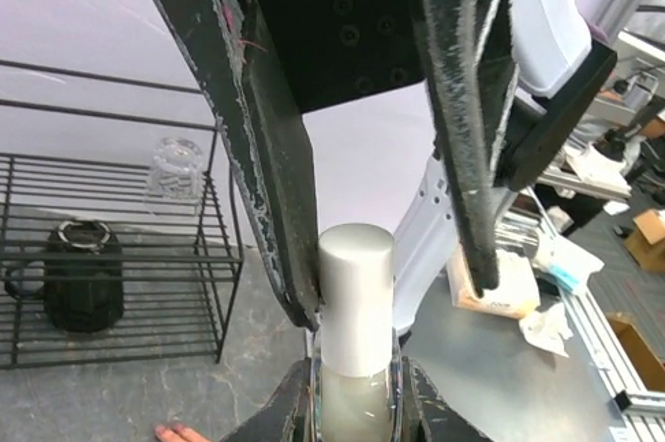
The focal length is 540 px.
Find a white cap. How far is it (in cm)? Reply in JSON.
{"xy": [357, 253], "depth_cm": 10.3}
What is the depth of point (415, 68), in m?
0.15
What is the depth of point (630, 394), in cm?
84.5
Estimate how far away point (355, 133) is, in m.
0.78
